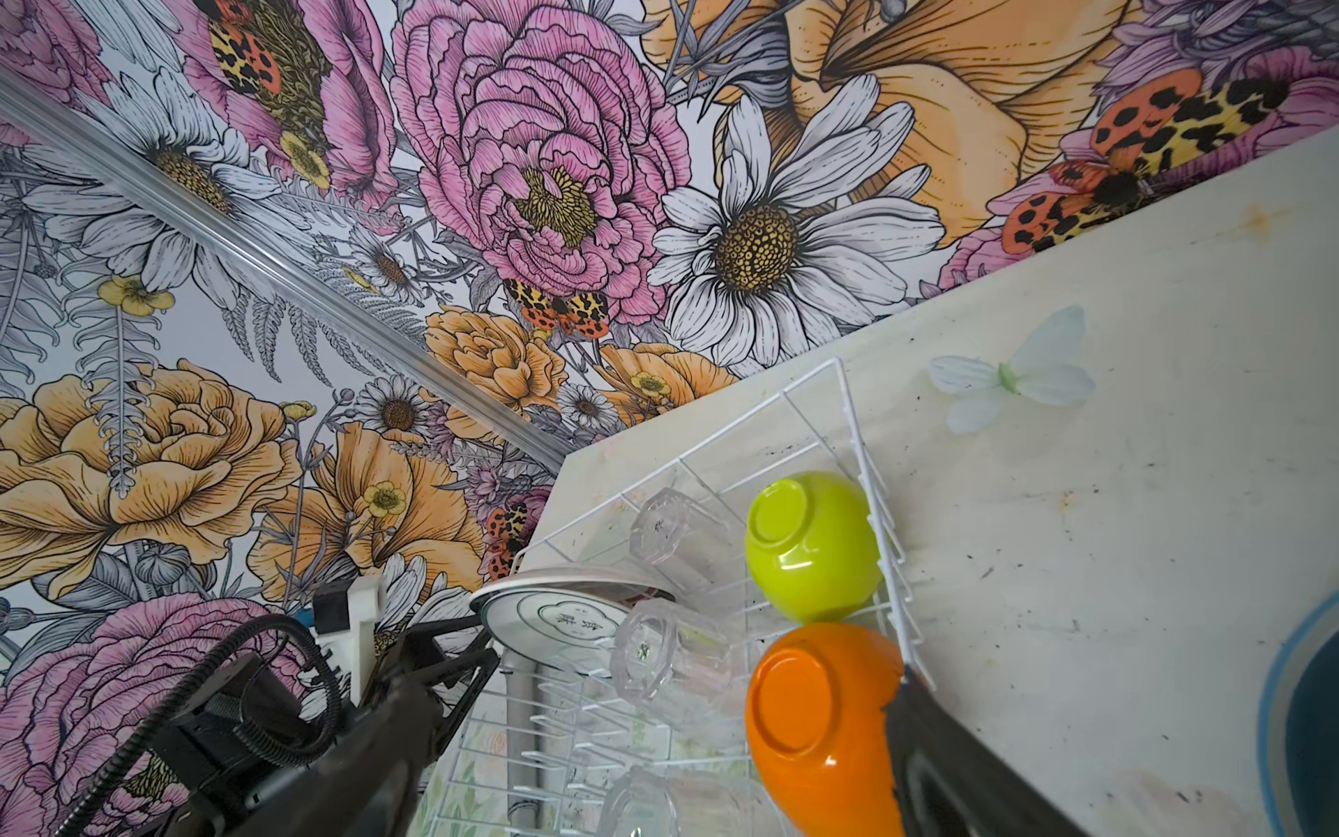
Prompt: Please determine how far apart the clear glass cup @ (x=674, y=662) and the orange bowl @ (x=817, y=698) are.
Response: Roughly 9.2 centimeters.

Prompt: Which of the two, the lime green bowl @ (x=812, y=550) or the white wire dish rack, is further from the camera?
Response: The white wire dish rack.

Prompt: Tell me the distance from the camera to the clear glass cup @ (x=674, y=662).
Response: Roughly 30.6 centimeters.

